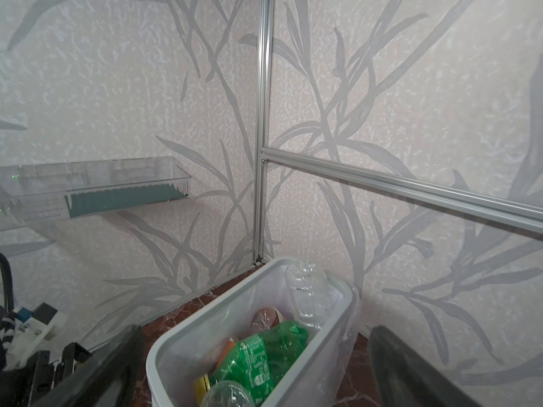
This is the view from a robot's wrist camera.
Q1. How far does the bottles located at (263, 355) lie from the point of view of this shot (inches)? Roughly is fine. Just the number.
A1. 12

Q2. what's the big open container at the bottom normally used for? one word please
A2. storage

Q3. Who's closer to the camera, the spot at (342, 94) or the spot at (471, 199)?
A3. spot at (471, 199)

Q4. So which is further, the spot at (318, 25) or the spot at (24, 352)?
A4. spot at (318, 25)

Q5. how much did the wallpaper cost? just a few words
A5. can't tell from the photo

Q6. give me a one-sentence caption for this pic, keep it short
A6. a pale bin holding crumpled plastic sits in a corner against leafy patterned wallpaper.

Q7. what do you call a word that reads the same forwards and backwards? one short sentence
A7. it's called a palindrome, like "level".

